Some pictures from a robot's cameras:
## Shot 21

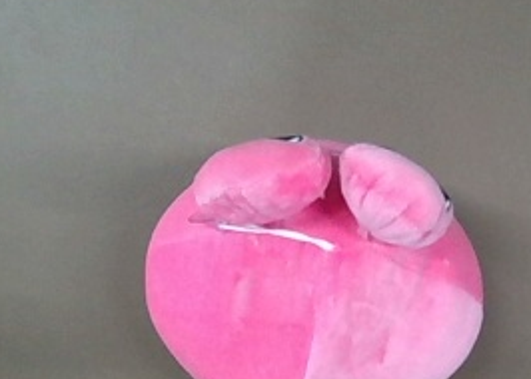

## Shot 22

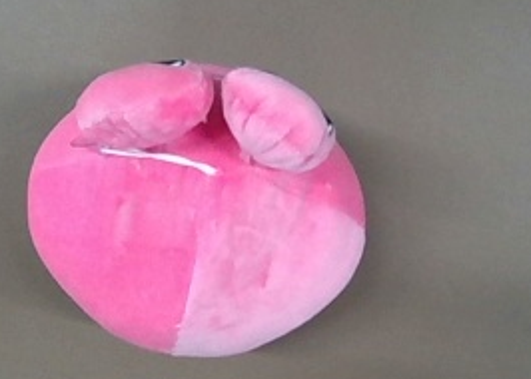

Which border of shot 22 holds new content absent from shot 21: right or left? right
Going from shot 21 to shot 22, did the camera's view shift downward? yes
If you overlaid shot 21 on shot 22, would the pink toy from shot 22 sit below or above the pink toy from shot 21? above
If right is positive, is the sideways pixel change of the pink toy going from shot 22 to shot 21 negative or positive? positive
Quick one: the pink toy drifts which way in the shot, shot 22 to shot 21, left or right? right
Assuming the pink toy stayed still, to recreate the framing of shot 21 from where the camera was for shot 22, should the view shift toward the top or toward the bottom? toward the top
